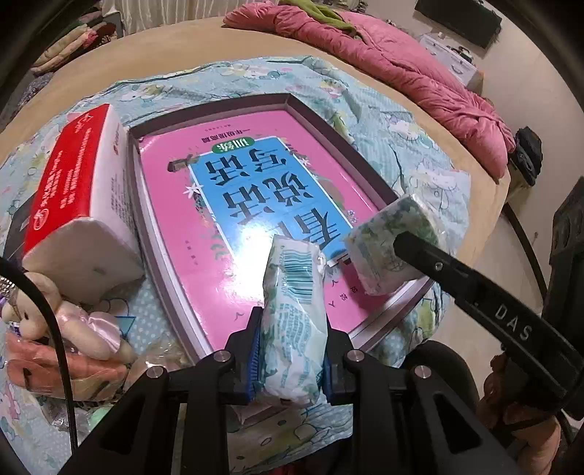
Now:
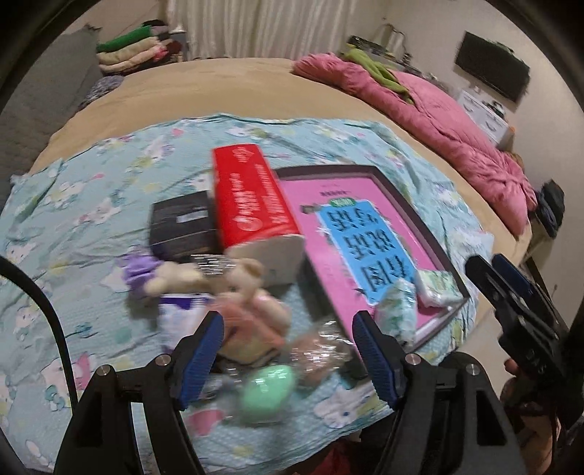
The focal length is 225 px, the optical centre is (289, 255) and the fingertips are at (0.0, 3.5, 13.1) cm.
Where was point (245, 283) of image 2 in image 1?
[29, 307]
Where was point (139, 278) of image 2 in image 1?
out of view
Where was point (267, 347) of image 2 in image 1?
[91, 382]
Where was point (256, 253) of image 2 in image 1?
[45, 258]
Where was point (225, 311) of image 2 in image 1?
[13, 348]
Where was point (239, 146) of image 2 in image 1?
[88, 113]
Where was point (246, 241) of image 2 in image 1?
[34, 246]
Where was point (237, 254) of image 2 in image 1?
[31, 266]
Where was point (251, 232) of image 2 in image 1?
[38, 231]
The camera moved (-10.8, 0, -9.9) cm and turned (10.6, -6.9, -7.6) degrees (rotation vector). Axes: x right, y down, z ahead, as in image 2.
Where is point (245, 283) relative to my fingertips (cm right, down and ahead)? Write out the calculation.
Same point in image 1: (29, 307)
Lens distortion: too large to triangulate
Depth ≈ 16.8 cm
Right of the camera = (x - centre x) × depth / focal length = (245 - 289) × 16.8 / 225 = -3.3 cm
Down from the camera = (y - centre y) × depth / focal length = (283 - 255) × 16.8 / 225 = 2.1 cm
From the fingertips = (right, down, depth) - fingertips = (-3.3, 2.1, 16.8) - (0.0, 3.5, 13.1) = (-3.3, -1.4, 3.7) cm
Between the fingers? no
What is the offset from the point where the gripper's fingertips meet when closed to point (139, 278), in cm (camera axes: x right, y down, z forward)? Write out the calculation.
Same point in image 1: out of view, so can't triangulate
Depth ≈ 17.4 cm
Right of the camera ≈ -14.0 cm
Down from the camera ≈ 2.1 cm
From the fingertips = (right, down, depth) - fingertips = (-14.0, 2.1, 17.4) - (0.0, 3.5, 13.1) = (-14.0, -1.4, 4.3) cm
Between the fingers? no
